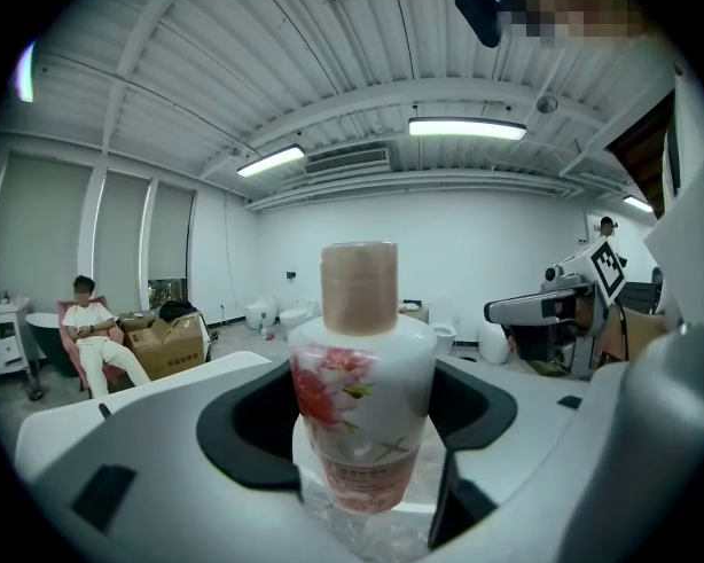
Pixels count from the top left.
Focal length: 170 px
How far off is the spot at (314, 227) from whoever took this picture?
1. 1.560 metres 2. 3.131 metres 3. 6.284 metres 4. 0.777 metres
2
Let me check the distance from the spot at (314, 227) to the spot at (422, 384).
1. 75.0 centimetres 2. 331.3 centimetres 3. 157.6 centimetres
2
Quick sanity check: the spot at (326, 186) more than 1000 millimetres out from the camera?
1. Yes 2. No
1
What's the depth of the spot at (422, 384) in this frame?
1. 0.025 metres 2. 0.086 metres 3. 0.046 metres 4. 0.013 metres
2
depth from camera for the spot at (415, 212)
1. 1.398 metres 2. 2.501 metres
2
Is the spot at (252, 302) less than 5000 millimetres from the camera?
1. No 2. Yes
2
